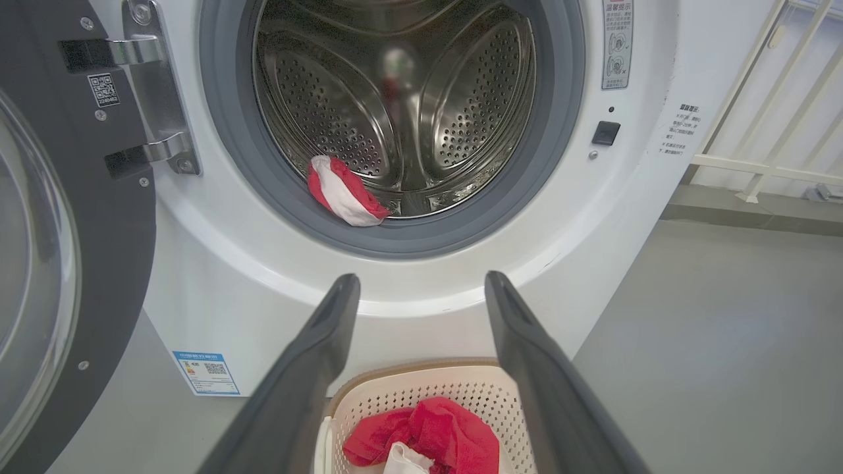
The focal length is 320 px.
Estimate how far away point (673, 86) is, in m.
0.270
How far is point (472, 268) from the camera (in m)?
0.400
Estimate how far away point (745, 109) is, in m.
1.171
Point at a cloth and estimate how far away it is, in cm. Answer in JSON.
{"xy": [334, 185], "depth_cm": 37.5}
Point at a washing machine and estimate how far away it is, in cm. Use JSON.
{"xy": [516, 114], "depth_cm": 33.0}
